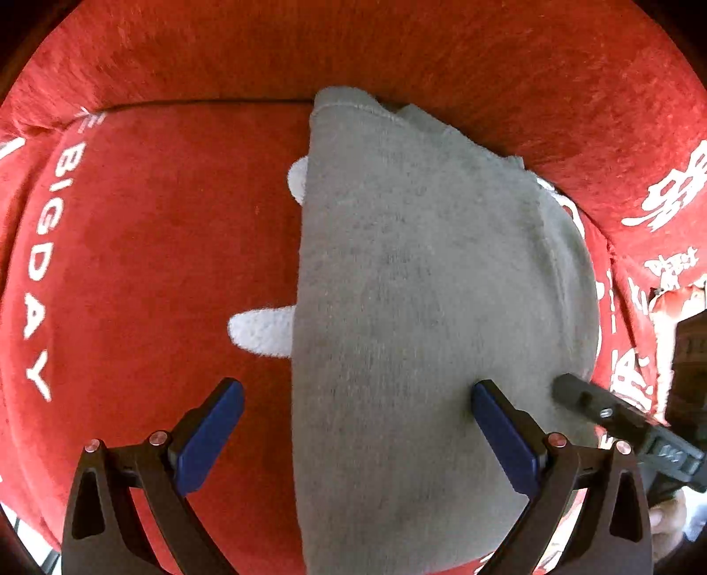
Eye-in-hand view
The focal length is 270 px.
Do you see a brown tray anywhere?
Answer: No.
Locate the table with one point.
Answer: This photo doesn't show any table.
